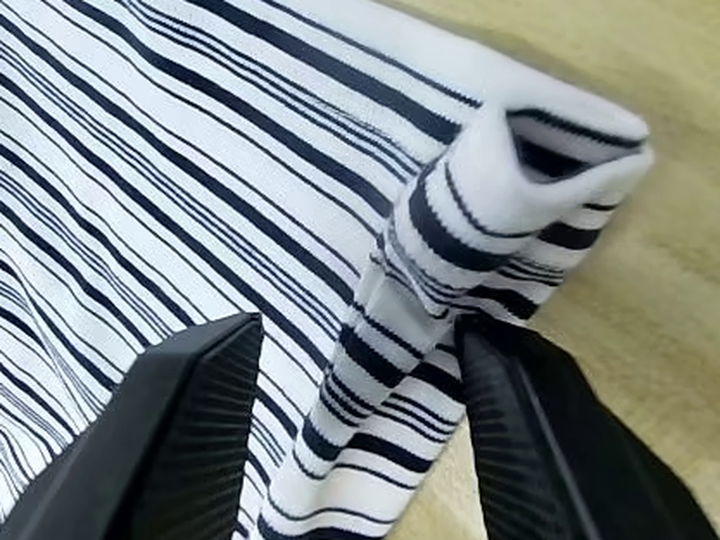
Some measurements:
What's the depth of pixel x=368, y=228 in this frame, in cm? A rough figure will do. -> 11 cm
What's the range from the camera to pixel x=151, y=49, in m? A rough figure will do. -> 0.14 m
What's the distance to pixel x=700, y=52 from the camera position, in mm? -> 80 mm
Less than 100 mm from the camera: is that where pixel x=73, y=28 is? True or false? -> false
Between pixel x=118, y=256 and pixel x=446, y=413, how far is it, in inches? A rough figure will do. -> 5 in
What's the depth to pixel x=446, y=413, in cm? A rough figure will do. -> 10 cm
